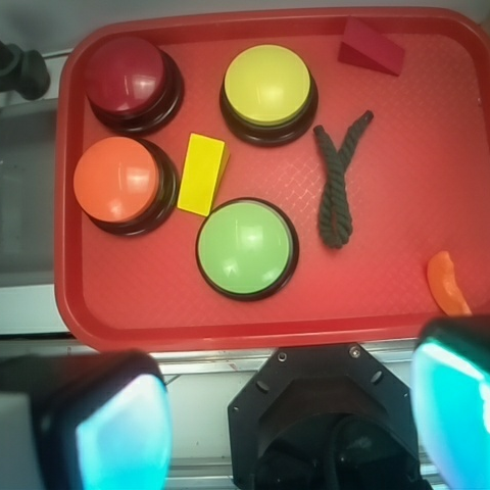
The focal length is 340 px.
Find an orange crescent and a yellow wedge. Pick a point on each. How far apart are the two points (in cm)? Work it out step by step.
Orange crescent: pixel (448, 283), depth ≈ 28.8 cm
Yellow wedge: pixel (204, 174), depth ≈ 28.7 cm
Offset in the image plane ≈ 23.0 cm
Depth offset = 28.8 − 28.7 = 0.1 cm
Distance = √(offset in the image plane² + depth offset²) = √(23.0² + 0.1²) = 23.0 cm
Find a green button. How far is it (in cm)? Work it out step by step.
Location: (245, 248)
Edge pixels: (247, 198), (247, 300)
Apparent size = 300 − 198 = 102 px
Real size ≈ 8.2 cm
Distance = focal length × real size ÷ apparent size = 340 × 8.2 ÷ 102 = 27.3 cm
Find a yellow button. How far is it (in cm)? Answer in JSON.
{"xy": [267, 90], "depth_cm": 27.5}
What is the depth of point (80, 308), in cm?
28.6
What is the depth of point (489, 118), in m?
0.308
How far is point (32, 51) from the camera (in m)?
0.288
